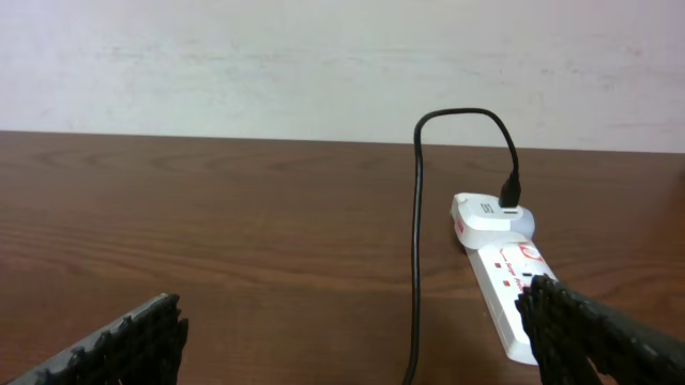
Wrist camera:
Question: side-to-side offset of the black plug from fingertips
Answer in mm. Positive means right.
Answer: 162

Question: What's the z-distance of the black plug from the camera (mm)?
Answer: 332

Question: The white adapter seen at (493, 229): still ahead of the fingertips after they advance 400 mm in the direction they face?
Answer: no

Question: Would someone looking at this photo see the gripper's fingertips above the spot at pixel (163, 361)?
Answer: yes

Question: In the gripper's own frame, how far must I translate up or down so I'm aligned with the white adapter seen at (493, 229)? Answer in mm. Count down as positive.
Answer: 94

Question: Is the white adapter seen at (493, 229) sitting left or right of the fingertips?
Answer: right

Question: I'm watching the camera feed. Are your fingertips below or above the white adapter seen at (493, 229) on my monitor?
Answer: below

